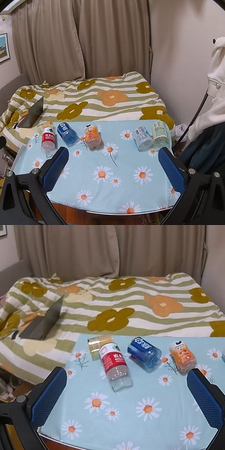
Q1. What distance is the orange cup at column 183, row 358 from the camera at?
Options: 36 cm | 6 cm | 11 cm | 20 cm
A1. 36 cm

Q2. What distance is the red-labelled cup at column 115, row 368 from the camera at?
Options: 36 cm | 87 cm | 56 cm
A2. 36 cm

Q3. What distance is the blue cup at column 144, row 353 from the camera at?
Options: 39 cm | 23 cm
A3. 39 cm

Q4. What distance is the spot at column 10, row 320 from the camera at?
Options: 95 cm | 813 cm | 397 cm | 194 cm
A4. 95 cm

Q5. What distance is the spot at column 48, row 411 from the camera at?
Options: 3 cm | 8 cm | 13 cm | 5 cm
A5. 8 cm

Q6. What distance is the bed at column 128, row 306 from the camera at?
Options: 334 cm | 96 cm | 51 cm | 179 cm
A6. 96 cm

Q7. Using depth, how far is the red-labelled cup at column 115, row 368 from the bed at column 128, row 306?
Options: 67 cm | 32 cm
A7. 67 cm

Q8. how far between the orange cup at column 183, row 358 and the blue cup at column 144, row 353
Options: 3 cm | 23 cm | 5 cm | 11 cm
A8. 11 cm

